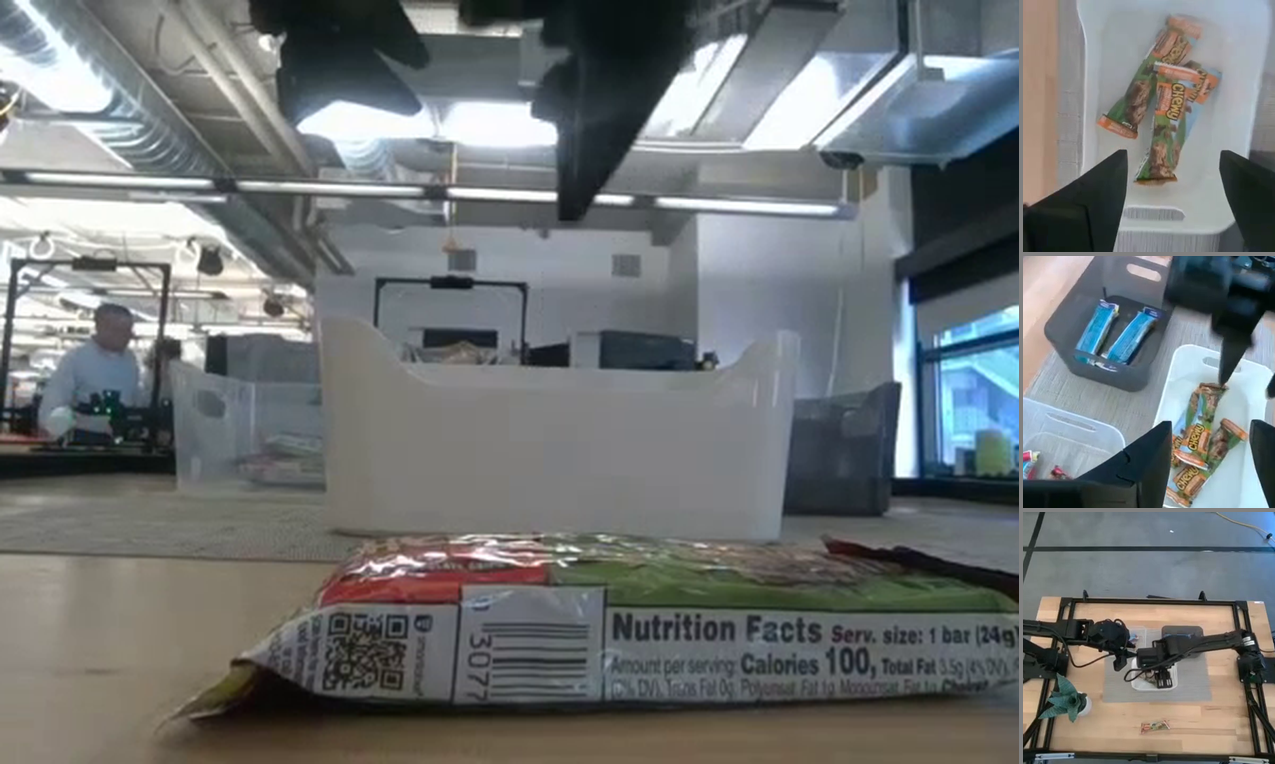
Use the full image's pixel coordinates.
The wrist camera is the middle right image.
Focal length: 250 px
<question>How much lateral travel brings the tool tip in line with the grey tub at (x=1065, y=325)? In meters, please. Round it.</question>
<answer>left: 0.17 m</answer>
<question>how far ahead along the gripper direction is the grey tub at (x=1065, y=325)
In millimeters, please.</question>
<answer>244 mm</answer>
